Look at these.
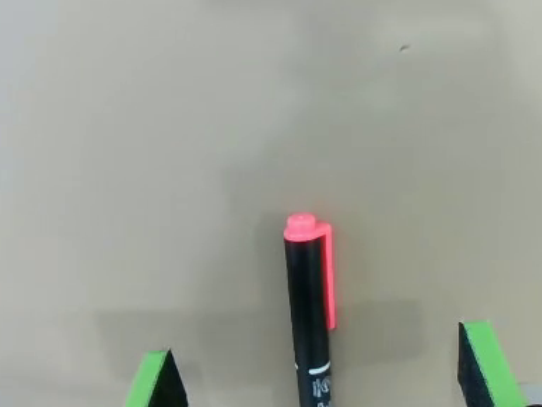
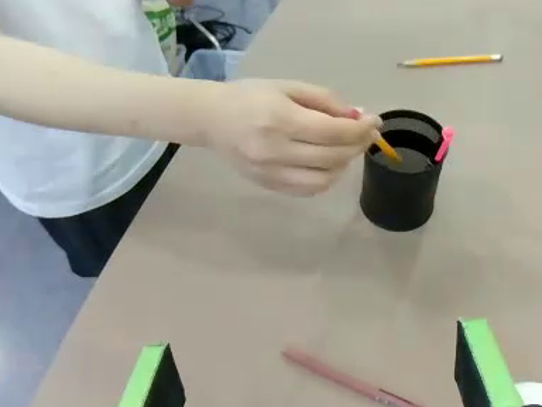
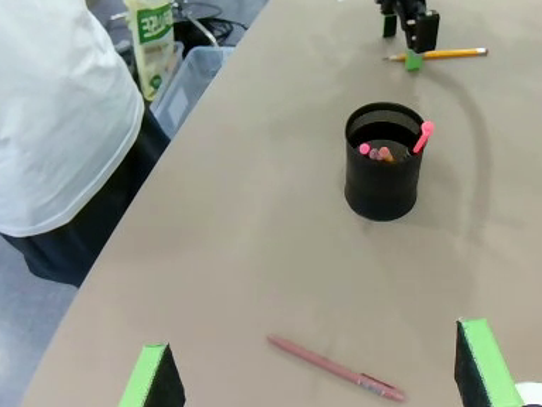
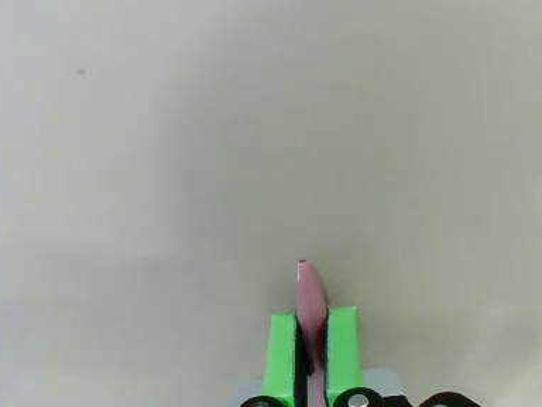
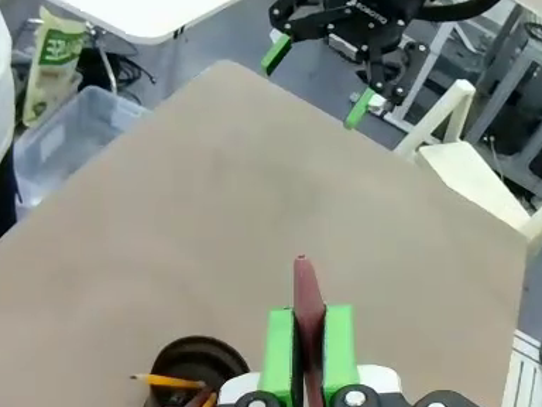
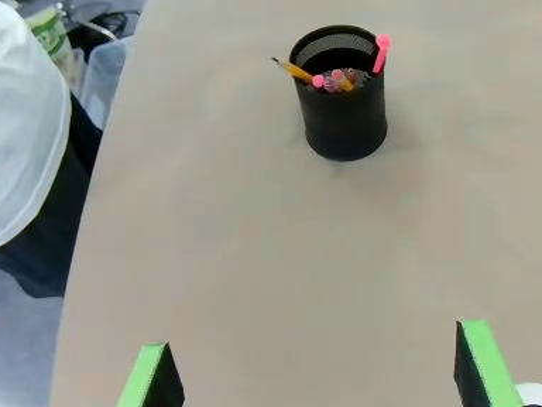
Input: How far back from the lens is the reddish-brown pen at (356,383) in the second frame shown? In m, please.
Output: 0.439m.
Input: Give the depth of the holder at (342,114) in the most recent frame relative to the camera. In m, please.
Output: 0.423m.
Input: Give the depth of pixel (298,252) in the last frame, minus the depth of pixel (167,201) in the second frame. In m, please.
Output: -0.137m.
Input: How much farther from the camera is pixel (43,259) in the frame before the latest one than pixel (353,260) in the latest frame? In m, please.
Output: 0.083m.
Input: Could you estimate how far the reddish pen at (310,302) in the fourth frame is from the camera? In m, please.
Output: 0.153m.
